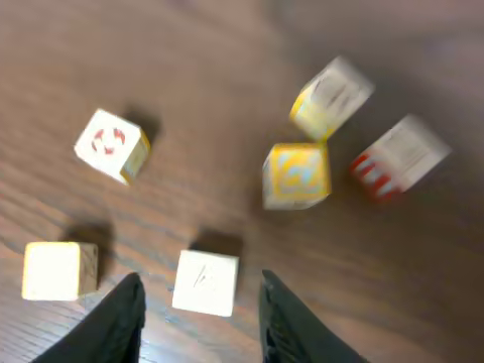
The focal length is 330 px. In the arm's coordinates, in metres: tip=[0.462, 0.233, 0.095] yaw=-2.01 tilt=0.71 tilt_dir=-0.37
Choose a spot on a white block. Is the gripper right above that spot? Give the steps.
White block: at (207, 272)
Going straight down, the gripper lands at: (204, 288)
Offset right in the picture ≈ 0.002 m
Offset up in the picture ≈ 0.008 m
Picture right, in the arm's axes = (cos(yaw), sin(yaw)) = (cos(-2.01), sin(-2.01)) = (-0.425, -0.905)
Picture up, in the arm's axes = (-sin(yaw), cos(yaw)) = (0.905, -0.425)
Move = offset right × picture right + offset up × picture up = 0.002 × (-0.425, -0.905) + 0.008 × (0.905, -0.425) = (0.006, -0.005) m
Goal = tip + move = (0.462, 0.233) + (0.006, -0.005) = (0.468, 0.228) m
Distance to move = √(0.006² + (-0.005)²) = 0.008 m
Lined up (within 0.02 m)? 0.008 < 0.02, so yes
